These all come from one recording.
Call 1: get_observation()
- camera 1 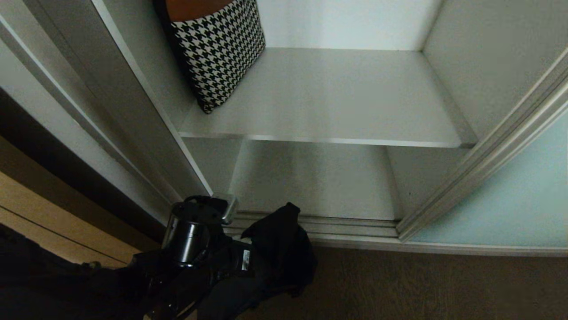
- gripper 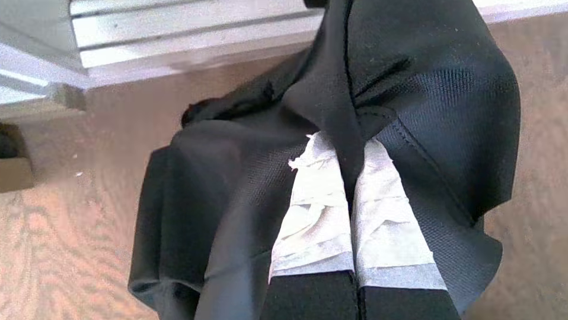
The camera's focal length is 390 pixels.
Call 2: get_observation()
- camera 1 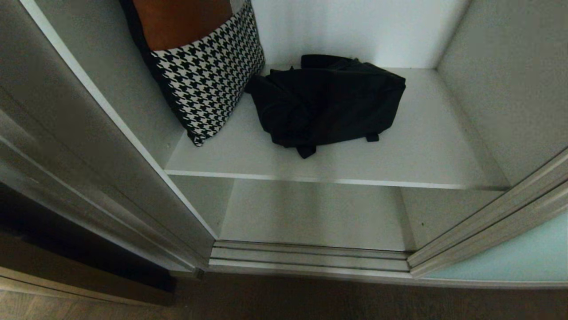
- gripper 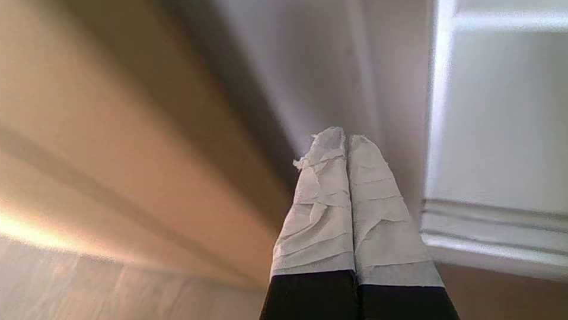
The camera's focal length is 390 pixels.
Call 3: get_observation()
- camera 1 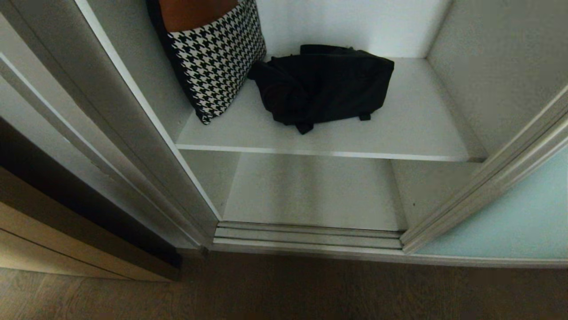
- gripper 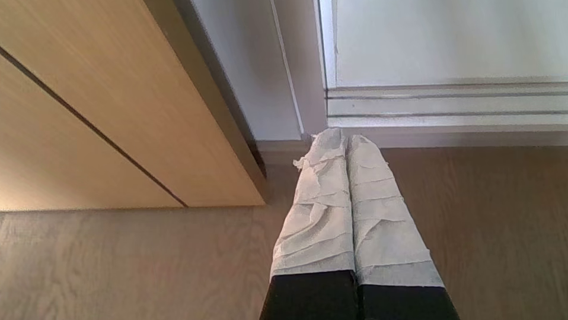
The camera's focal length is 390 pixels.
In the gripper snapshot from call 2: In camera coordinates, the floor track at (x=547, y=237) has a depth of 26.0 inches.
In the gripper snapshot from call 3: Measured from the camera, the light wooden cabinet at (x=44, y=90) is 16.0 inches away.
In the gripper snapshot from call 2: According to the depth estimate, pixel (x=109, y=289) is 36.0 inches from the camera.
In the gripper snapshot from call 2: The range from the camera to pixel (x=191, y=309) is 32.7 inches.
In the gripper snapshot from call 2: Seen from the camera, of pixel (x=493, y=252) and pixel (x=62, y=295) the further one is pixel (x=62, y=295).
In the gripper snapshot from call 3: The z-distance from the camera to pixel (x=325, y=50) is 26.6 inches.
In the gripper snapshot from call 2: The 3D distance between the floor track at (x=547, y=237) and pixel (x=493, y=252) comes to 3.8 inches.
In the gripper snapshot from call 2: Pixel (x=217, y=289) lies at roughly 32.8 inches from the camera.
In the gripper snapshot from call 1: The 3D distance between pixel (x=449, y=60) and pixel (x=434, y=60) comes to 0.2 inches.
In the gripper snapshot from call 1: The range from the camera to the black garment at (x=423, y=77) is 4.6 inches.
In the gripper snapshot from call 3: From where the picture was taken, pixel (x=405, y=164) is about 29.6 inches away.
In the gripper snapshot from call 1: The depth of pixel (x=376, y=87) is 4.9 inches.
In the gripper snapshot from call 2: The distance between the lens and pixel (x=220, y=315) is 31.7 inches.
